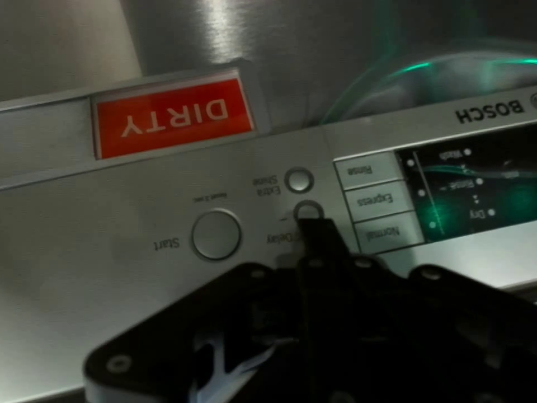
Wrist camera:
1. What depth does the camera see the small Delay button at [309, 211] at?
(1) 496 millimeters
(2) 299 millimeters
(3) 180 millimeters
(3)
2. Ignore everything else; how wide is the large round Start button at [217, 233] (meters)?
0.022 meters
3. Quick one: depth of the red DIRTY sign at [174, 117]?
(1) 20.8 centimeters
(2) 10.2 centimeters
(1)
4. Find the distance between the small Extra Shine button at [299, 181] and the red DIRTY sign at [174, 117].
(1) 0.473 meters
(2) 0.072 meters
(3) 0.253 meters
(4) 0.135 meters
(2)
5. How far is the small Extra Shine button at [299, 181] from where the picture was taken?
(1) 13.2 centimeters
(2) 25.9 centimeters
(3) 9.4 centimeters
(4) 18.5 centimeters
(4)
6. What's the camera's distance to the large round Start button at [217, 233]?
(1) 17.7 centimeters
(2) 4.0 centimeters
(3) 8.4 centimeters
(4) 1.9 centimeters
(1)
